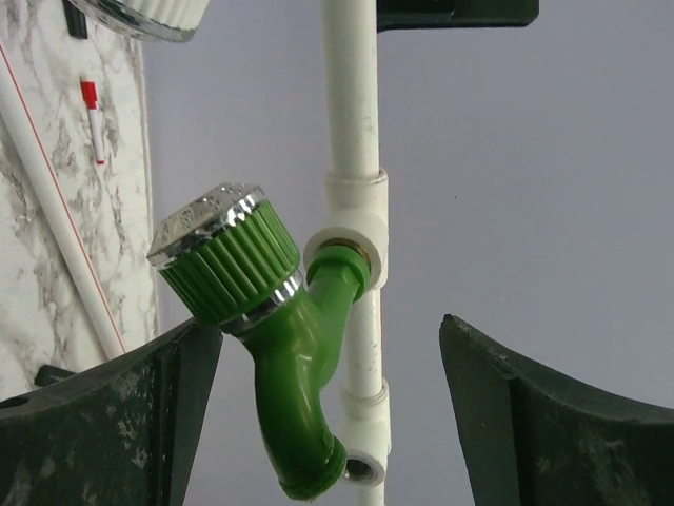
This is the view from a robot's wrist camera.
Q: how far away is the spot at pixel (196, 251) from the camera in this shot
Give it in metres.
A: ~0.105m.
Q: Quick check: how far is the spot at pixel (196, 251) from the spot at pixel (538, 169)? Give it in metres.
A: ~0.600m.
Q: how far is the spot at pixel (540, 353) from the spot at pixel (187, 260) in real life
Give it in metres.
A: ~0.655m.
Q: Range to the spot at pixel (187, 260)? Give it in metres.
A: ~0.106m.
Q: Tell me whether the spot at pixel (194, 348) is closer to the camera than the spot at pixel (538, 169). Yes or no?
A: Yes.
